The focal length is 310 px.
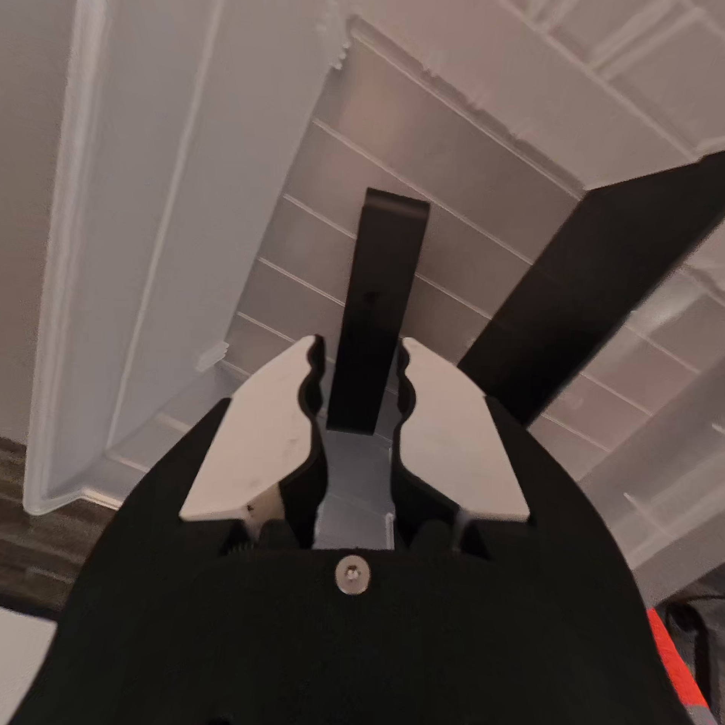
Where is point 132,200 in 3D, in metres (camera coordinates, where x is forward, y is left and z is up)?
(0.076, 0.057, 0.040)

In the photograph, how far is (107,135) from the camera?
0.063 m

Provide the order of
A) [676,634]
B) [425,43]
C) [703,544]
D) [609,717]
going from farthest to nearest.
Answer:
[676,634]
[703,544]
[425,43]
[609,717]

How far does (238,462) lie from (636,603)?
0.079 m

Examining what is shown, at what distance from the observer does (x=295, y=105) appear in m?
0.125

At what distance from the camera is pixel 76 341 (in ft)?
0.271

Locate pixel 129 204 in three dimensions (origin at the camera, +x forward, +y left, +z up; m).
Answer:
(0.076, 0.058, 0.039)

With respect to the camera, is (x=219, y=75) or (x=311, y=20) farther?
(x=311, y=20)

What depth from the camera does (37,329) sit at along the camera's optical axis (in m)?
0.187

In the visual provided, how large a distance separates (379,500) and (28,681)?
2448 mm

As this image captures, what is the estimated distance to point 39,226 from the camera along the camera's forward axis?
16.3 cm

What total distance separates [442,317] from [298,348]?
95 mm

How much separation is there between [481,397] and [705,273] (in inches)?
6.82

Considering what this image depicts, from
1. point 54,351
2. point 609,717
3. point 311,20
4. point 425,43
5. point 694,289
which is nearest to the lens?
point 609,717

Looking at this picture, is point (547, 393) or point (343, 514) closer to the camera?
point (547, 393)

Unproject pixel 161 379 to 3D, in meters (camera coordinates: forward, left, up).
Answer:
(0.136, 0.089, -0.008)

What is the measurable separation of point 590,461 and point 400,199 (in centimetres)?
22.0

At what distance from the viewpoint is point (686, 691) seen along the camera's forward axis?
103.8 cm

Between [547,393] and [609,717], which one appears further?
[547,393]

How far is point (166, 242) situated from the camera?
95 mm

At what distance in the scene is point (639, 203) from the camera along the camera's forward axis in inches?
4.48

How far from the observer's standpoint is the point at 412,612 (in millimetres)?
46

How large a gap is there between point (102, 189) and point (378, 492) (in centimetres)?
17.4
